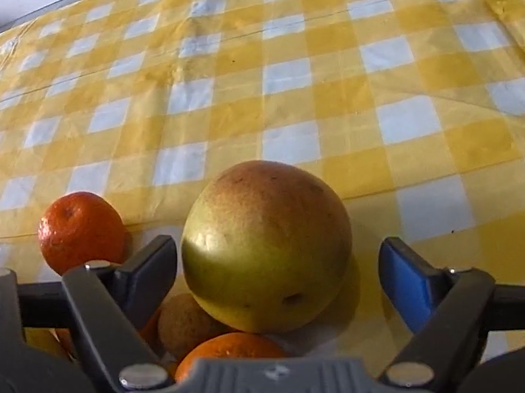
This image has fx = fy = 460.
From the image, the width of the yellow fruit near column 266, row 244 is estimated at 6 cm.
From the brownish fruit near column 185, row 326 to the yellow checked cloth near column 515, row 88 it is 20 cm.
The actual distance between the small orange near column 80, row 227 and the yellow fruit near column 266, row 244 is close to 10 cm.
